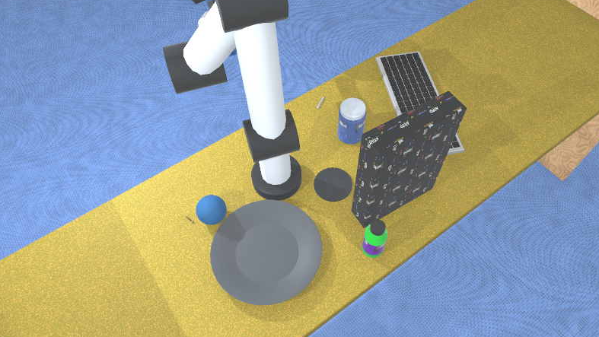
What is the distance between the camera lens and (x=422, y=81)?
1.215 m

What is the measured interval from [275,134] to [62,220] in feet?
4.271

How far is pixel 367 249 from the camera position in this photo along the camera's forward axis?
0.940m

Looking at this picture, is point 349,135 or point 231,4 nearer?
point 231,4

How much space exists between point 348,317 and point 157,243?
0.814m

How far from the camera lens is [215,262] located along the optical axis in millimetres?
948

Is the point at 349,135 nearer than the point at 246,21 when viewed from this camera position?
No

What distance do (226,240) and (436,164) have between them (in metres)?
0.482

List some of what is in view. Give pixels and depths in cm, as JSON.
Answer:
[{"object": "plate", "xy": [266, 252], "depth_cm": 97.4}, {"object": "jar", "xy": [352, 120], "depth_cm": 104.6}, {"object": "box", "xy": [404, 157], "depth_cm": 81.9}, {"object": "bottle", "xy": [374, 239], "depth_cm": 89.3}]

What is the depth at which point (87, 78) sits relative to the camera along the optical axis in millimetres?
2208

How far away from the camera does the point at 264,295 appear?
2.991 ft

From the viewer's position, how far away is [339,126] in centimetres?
108.9

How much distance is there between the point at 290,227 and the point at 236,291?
7.14 inches

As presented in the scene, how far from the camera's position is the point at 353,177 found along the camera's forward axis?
3.520 feet

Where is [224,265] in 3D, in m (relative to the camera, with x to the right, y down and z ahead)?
(-0.159, 0.204, 0.951)

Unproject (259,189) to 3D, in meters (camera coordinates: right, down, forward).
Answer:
(-0.090, 0.047, 1.026)

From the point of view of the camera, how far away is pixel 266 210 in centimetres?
101.7

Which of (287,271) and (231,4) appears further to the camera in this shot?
(287,271)
